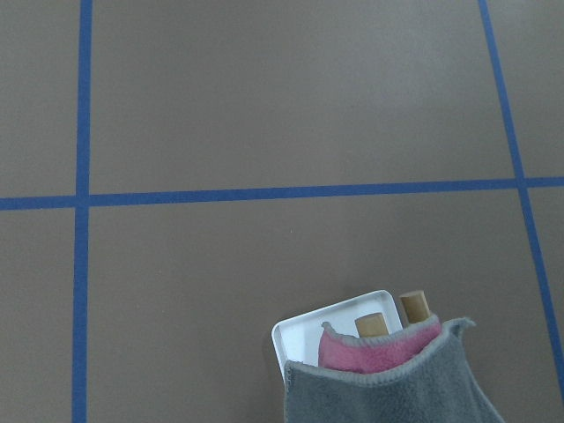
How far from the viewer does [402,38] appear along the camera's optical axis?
0.413 m

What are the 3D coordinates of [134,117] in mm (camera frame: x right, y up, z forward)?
(-125, 82, 347)

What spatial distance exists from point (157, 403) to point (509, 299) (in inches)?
12.32

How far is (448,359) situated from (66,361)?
0.860 feet

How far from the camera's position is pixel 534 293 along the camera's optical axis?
14.84 inches

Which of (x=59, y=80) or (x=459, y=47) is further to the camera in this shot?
(x=459, y=47)

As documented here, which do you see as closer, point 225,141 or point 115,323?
point 115,323

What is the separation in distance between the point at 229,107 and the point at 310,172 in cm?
9.2

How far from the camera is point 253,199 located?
1.148 ft

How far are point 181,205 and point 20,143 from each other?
137 mm

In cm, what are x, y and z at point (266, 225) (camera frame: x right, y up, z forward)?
(-1.3, -1.0, 34.7)

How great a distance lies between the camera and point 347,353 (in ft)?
0.732

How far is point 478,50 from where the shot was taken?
42.6cm

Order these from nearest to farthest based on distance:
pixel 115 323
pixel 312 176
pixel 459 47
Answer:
pixel 115 323, pixel 312 176, pixel 459 47

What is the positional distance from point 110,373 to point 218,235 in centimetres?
13.0

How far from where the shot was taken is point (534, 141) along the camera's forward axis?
1.357 feet

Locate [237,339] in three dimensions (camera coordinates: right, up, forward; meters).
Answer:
(-0.035, -0.099, 0.323)

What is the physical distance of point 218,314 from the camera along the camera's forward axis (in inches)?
12.79

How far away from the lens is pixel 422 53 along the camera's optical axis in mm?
413

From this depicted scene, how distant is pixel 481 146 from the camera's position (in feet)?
1.318

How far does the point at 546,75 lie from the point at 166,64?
15.43 inches

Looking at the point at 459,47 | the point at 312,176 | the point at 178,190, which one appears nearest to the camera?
the point at 178,190
